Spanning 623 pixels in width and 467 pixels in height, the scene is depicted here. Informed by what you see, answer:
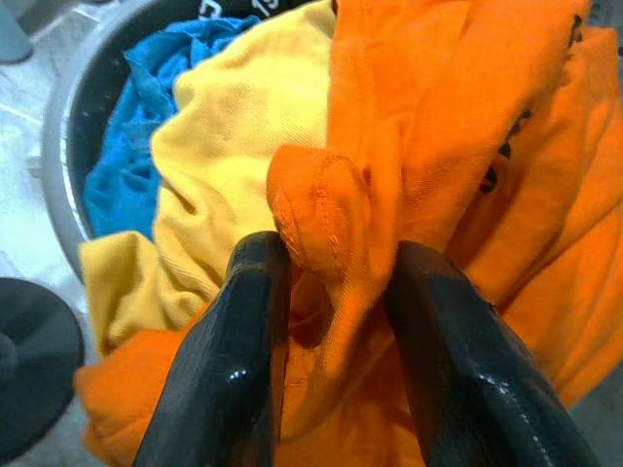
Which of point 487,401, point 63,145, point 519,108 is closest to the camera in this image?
point 487,401

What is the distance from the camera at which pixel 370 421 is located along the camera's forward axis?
0.111 metres

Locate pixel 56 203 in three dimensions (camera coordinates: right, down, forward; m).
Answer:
(-0.135, -0.015, 0.207)

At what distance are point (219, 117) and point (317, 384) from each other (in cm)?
12.9

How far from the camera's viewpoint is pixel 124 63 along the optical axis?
26.0cm

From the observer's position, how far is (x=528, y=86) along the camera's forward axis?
107mm

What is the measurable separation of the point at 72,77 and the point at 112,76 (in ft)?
0.079

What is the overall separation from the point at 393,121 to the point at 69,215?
17.5 cm

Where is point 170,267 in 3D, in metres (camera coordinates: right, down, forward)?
(-0.054, 0.013, 0.149)

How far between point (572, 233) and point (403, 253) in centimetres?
9.3

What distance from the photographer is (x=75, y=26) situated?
94.5 centimetres

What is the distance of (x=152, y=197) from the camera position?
0.188m

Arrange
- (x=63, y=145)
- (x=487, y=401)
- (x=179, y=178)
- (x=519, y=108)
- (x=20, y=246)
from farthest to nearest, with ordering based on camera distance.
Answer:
(x=20, y=246) → (x=63, y=145) → (x=179, y=178) → (x=519, y=108) → (x=487, y=401)

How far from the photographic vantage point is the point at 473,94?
10.5 centimetres

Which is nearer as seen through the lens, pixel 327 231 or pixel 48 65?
pixel 327 231

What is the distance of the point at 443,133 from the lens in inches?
4.04

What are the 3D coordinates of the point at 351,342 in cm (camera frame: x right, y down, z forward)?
(0.7, 2.1, 7.5)

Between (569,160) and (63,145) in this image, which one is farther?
(63,145)

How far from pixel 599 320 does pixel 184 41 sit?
25.4 cm

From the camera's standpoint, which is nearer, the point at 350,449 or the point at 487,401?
the point at 487,401

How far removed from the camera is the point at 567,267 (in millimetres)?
139

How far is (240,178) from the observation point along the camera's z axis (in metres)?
0.160

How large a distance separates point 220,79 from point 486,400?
0.163 meters
